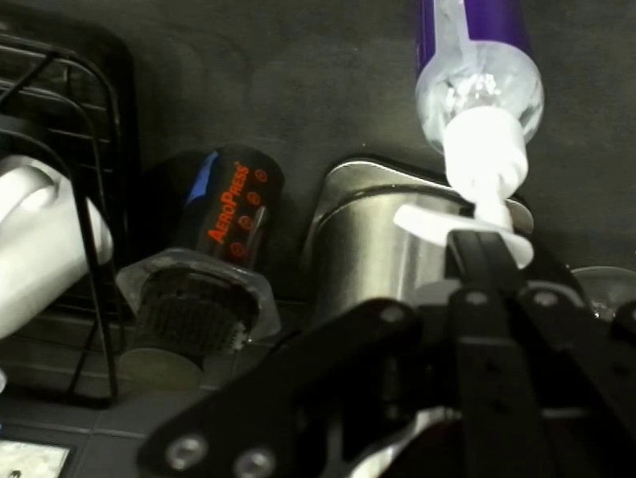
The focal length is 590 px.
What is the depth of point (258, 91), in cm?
40.1
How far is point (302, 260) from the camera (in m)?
0.506
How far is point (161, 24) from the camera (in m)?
0.371
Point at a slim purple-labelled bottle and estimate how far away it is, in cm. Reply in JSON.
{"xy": [479, 68], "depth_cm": 19.8}
